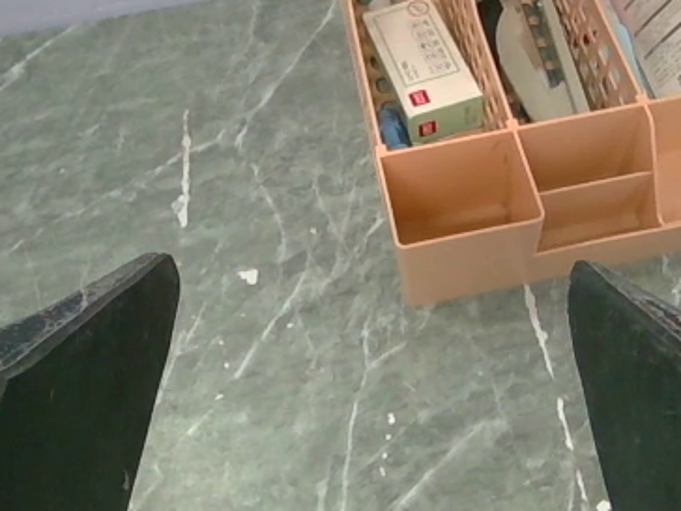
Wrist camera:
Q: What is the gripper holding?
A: nothing
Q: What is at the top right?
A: an orange plastic organizer
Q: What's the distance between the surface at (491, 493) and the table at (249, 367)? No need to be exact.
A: around 0.16 meters
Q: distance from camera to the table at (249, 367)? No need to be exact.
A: around 0.48 meters
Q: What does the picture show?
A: An orange plastic organizer holding a small box and other items sits on a green marble-patterned surface, with two dark gripper fingers in the foreground.
